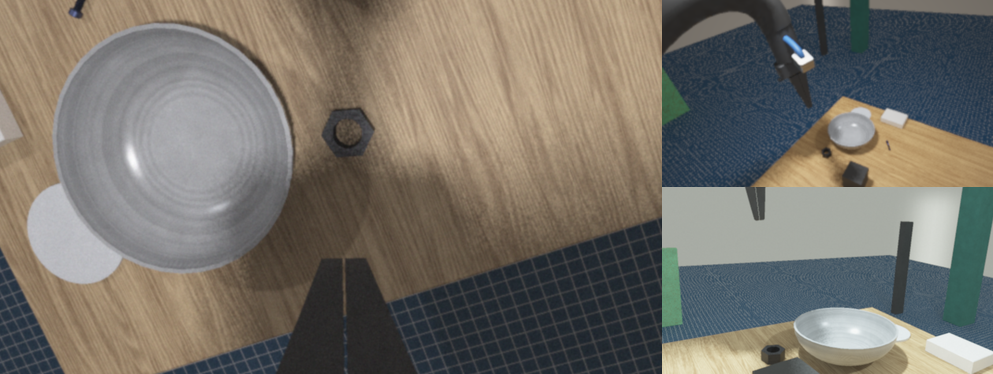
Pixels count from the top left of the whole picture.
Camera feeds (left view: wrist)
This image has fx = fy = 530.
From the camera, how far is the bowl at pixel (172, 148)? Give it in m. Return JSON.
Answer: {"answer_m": 0.400}
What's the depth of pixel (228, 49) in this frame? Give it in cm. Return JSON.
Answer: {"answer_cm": 33.0}
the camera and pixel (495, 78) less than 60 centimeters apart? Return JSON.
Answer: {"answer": true}
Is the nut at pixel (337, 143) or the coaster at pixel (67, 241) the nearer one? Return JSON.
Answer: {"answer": "nut"}
